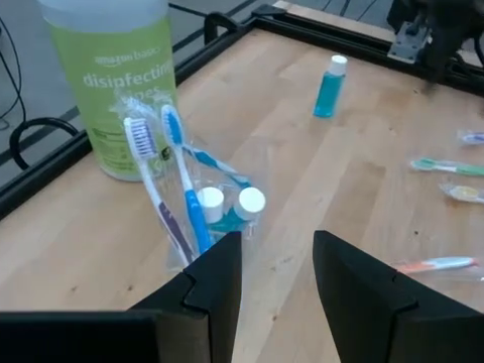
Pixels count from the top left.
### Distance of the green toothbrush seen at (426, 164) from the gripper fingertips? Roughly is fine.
Roughly 16 inches

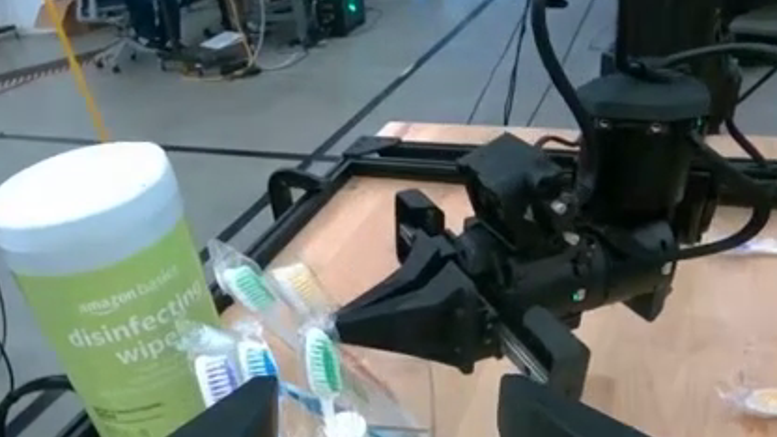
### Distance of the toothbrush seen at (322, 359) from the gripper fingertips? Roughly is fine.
Roughly 6 inches

